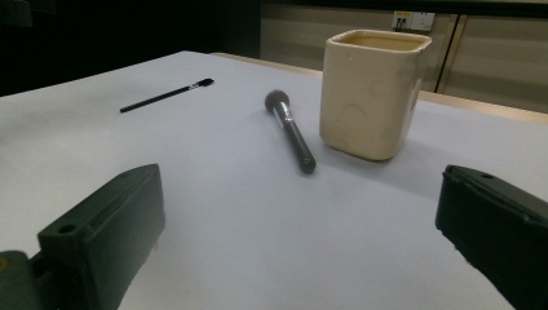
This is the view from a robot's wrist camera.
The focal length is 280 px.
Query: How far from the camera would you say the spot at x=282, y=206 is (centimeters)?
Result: Around 23.3 centimeters
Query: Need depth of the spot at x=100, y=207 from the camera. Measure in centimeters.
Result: Around 6.2 centimeters
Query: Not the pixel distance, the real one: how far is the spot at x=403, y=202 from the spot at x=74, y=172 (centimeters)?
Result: Around 31.1 centimeters
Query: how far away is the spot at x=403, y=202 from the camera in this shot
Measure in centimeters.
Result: Around 23.3 centimeters
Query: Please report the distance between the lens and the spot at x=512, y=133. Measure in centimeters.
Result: Around 32.3 centimeters
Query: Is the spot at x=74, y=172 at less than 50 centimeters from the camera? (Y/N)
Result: Y
